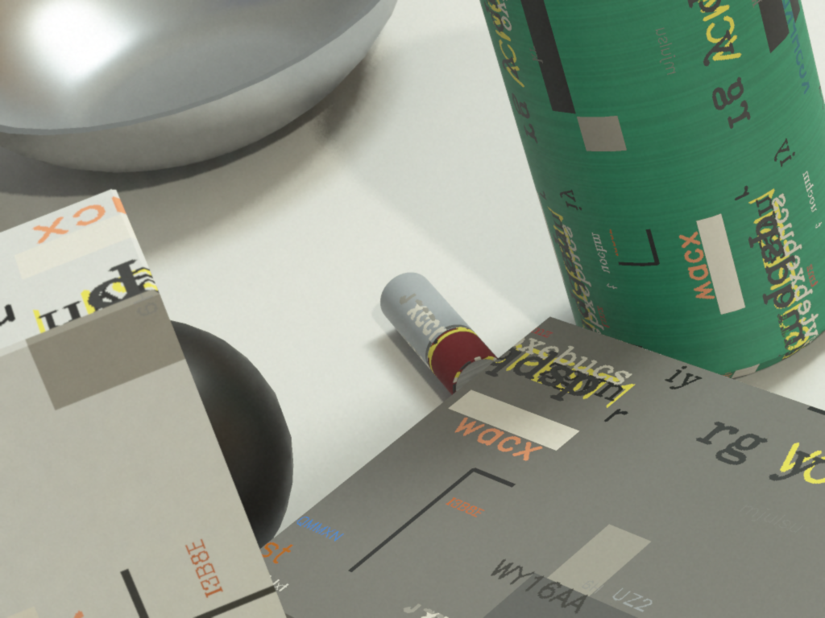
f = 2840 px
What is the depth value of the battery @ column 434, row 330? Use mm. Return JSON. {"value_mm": 695}
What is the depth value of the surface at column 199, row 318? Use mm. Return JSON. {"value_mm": 758}
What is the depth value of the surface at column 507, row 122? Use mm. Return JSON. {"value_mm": 800}
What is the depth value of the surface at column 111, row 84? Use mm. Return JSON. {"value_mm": 879}
